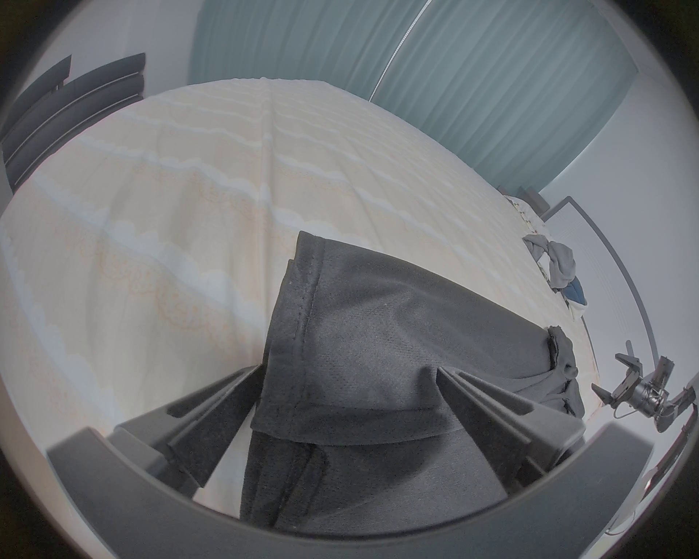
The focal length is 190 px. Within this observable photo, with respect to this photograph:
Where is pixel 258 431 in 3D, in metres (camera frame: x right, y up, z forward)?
(-0.043, -0.074, 0.072)

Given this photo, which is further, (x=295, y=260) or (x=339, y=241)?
(x=339, y=241)

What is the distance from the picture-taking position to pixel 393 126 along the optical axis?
1.717 feet

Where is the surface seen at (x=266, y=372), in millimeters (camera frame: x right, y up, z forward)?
(-41, -47, 85)

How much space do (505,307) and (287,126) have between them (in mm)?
378

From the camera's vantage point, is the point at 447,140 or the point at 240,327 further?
the point at 447,140

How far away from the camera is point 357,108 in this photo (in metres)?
0.491

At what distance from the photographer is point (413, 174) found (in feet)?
0.941

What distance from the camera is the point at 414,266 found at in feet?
0.515

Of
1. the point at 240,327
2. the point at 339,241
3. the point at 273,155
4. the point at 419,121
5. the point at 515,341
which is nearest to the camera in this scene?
the point at 240,327

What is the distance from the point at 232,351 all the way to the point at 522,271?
1.660 feet

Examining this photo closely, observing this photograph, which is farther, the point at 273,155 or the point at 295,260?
the point at 273,155

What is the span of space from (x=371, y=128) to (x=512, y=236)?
0.502m

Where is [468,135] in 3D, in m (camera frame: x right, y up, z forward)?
(0.901, 1.083, 1.043)

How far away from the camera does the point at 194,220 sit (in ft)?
0.304

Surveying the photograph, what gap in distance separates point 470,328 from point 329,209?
0.171m

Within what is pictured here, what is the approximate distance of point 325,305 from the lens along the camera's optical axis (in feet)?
0.378

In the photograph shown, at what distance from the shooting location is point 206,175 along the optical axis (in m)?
0.113

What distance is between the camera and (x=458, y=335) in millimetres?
151

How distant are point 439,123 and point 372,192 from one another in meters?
1.479

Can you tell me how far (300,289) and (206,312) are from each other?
1.98 inches

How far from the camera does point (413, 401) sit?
106 millimetres

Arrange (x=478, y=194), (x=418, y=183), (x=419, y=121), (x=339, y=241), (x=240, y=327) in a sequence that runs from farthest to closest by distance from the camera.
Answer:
(x=419, y=121) → (x=478, y=194) → (x=418, y=183) → (x=339, y=241) → (x=240, y=327)
